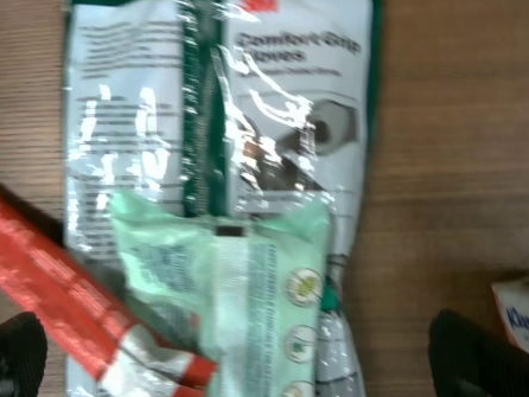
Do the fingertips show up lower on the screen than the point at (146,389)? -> no
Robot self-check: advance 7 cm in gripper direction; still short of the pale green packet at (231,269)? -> no
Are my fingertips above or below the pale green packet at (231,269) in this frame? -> below
